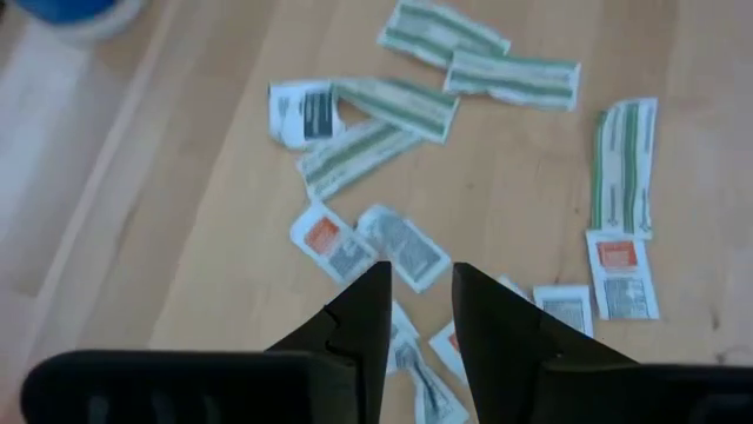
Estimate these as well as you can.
Starting your eye at the white packet near <419, 259> in the image and moving it to the orange-printed packet near <620, 271>, does your gaze move right or left?
Answer: right
Consider two statements: the white packet near <419, 259> is to the right of the orange-printed packet near <620, 271>, and the white packet near <419, 259> is to the left of the orange-printed packet near <620, 271>. Which statement fails, the second claim or the first claim?
Answer: the first claim
